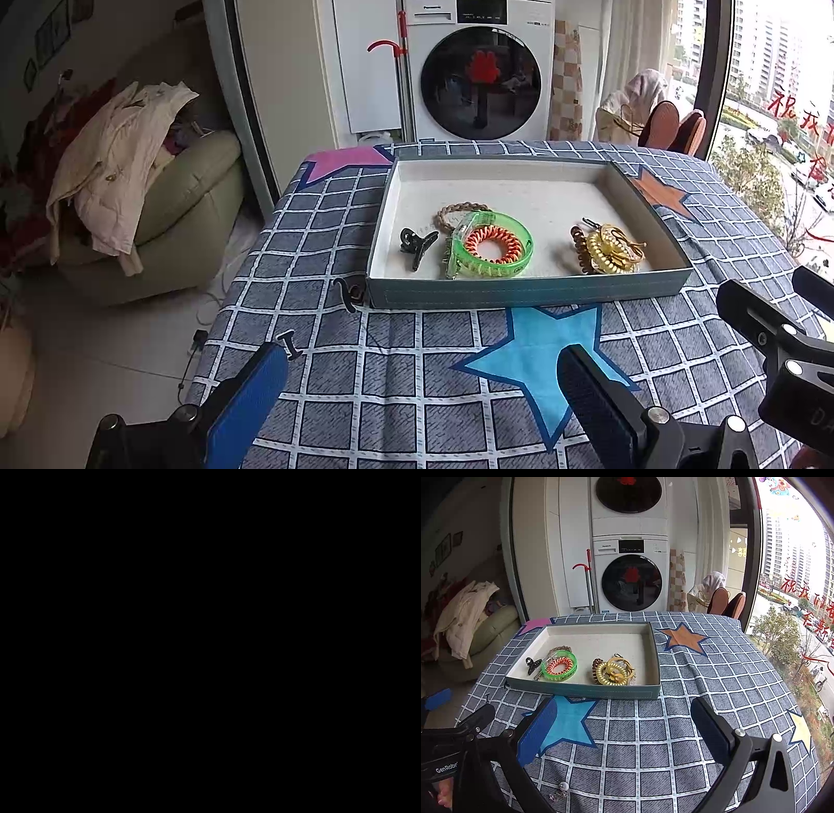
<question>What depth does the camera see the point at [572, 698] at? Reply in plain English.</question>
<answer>Roughly 254 mm.</answer>
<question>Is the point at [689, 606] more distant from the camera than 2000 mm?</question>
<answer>no</answer>
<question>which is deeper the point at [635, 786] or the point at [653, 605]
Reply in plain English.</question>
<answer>The point at [653, 605] lies farther out.</answer>
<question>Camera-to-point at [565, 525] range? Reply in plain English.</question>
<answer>The point at [565, 525] sits about 893 mm away.</answer>
